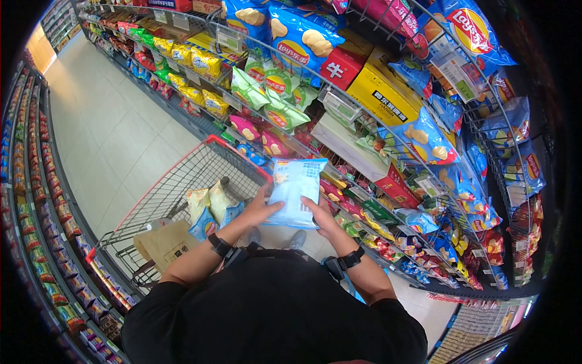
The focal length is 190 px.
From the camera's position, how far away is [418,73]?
1.210ft

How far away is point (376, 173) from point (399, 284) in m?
1.30

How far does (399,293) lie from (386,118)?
1728mm

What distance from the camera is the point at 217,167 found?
3.218 feet

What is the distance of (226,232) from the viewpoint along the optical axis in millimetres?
399

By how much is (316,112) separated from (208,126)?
82.0 cm

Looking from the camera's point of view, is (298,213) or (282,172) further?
(282,172)

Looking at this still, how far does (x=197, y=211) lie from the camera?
829 mm

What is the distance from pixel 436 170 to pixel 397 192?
0.37m

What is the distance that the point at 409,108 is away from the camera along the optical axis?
1.282 feet

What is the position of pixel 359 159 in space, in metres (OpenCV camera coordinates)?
(0.314, -0.041, 0.716)

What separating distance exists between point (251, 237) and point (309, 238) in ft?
1.44

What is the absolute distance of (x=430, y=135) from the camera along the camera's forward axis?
30.2 centimetres

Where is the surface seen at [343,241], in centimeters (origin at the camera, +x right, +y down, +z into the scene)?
(15.3, 17.9, 42.8)

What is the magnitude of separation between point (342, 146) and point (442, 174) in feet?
1.39

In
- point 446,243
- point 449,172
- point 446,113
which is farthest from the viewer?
point 446,243

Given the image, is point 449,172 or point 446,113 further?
point 446,113

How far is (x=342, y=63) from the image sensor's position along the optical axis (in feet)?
1.40

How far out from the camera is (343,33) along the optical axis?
477mm

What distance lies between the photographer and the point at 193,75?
0.66 m

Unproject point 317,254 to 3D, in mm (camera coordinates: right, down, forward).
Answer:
(274, 665, 1342)

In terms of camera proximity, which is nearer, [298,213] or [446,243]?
[298,213]

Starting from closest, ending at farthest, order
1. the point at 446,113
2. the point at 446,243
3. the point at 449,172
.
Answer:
the point at 449,172 → the point at 446,113 → the point at 446,243
